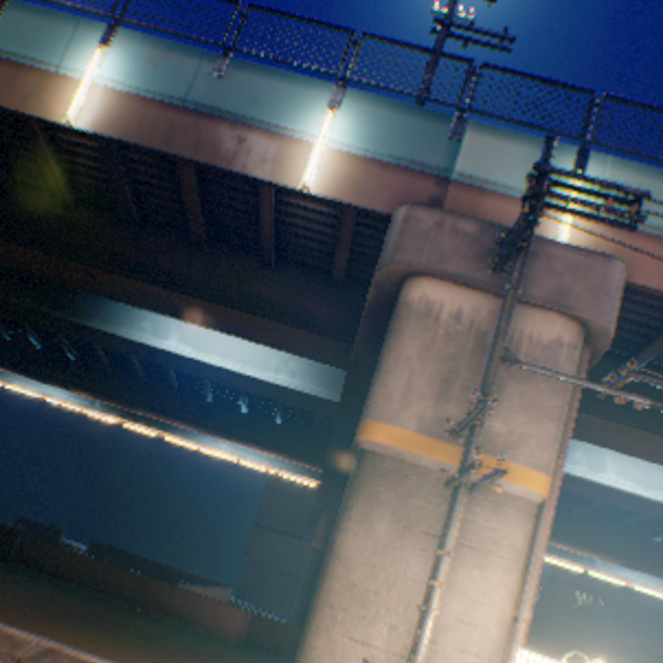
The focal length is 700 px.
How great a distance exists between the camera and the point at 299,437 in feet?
107

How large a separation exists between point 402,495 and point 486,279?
410cm

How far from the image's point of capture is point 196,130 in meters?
14.6

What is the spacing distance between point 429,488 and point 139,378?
2411cm

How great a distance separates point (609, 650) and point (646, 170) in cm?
4627

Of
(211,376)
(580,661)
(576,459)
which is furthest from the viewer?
(580,661)

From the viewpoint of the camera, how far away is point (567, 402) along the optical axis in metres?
12.4

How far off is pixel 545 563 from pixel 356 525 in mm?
45907

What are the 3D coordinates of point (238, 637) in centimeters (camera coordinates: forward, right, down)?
(1890, -266, 868)

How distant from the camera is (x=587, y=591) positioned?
168 feet

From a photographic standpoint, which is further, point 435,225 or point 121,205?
point 121,205

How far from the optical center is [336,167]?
14.4 meters

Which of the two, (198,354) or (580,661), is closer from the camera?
(198,354)

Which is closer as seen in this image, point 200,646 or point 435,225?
point 435,225

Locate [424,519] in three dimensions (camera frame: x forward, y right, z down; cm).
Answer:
(1136, 149, 310)

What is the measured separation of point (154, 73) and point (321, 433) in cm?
2078

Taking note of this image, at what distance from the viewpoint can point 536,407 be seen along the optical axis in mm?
12084

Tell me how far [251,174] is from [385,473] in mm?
6561

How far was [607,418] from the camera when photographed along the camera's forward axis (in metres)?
16.5

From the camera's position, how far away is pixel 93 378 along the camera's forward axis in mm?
33097

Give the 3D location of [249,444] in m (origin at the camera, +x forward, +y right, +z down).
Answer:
(33.36, -4.07, 5.56)

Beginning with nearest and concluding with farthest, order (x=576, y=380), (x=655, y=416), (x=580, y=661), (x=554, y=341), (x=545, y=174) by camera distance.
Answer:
(x=576, y=380)
(x=545, y=174)
(x=554, y=341)
(x=655, y=416)
(x=580, y=661)

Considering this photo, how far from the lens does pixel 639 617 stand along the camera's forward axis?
5125 centimetres
